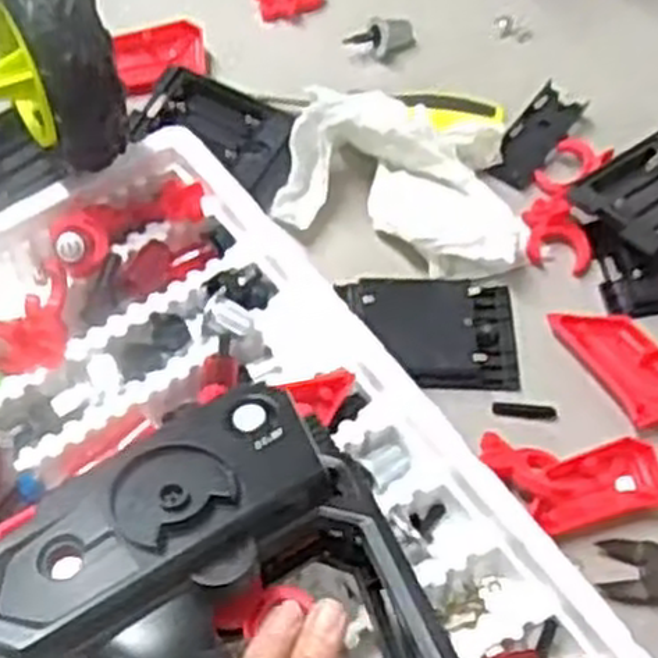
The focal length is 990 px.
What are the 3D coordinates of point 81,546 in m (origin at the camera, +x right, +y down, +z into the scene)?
(-0.083, 0.073, 0.321)

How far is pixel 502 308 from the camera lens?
490 millimetres

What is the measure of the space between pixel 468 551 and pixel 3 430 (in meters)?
0.201

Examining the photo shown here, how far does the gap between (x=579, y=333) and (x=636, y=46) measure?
7.66 inches

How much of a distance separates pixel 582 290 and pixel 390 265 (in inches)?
3.63

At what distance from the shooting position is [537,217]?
20.12 inches

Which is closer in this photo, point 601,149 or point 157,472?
point 157,472

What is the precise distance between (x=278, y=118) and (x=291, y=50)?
58 mm

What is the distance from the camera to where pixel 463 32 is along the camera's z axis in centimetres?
58.1

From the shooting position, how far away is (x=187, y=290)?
44.7 cm

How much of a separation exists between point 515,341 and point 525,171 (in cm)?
9.7

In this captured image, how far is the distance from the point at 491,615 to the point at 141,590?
0.522 ft

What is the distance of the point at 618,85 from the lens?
0.572 meters

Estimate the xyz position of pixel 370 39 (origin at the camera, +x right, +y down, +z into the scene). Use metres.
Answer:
(0.019, -0.151, 0.559)

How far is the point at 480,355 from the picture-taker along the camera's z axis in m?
0.467

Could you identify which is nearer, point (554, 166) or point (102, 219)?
point (102, 219)

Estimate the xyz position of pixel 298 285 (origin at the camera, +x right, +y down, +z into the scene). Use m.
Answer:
(-0.015, -0.018, 0.451)

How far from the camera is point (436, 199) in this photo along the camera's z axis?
512 mm

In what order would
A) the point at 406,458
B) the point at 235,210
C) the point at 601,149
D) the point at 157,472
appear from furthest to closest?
the point at 601,149 > the point at 235,210 > the point at 406,458 > the point at 157,472

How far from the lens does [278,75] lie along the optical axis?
0.554 meters

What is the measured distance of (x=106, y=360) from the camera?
427 millimetres

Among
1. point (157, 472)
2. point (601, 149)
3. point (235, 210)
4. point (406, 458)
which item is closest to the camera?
point (157, 472)

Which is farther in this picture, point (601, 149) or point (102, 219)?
point (601, 149)
